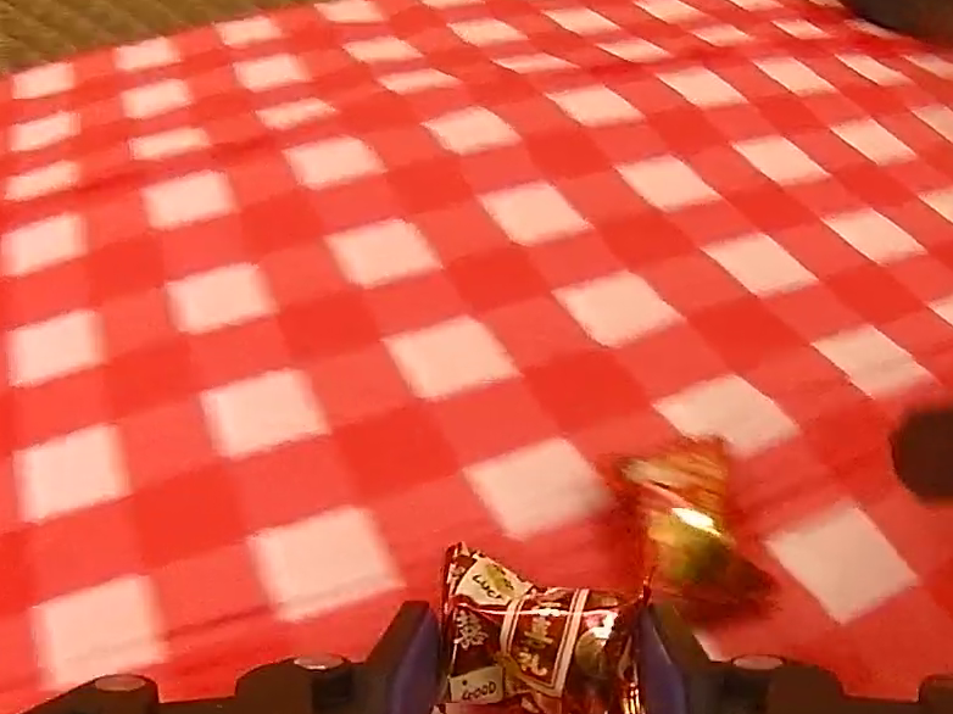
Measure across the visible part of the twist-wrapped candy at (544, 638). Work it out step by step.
True span ≈ 2.2 cm
Edge pixels: (528, 709), (557, 587)
Apparent span = √((557 - 528)² + (709 - 587)²) = 125 px
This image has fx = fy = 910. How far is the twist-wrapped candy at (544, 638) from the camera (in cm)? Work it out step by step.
Depth = focal length × true span / apparent span = 910 × 2.2 / 125 = 16.0 cm
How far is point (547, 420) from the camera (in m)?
0.235
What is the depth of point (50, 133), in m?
0.347
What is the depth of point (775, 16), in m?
0.464
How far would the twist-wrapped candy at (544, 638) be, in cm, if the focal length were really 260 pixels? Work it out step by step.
Depth = focal length × true span / apparent span = 260 × 2.2 / 125 = 4.6 cm
